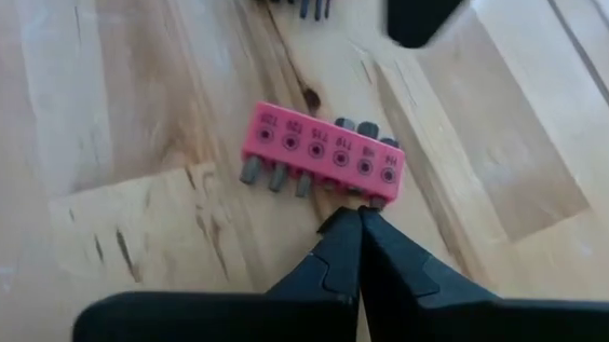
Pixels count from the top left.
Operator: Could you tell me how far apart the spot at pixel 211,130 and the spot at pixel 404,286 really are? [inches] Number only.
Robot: 3.0
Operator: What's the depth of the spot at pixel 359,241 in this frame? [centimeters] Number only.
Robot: 8.4
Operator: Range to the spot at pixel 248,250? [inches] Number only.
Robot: 4.1
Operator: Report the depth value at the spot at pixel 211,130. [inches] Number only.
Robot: 4.4
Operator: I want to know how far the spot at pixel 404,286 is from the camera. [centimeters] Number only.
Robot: 6.2
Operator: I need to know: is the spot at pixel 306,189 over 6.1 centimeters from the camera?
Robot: Yes.
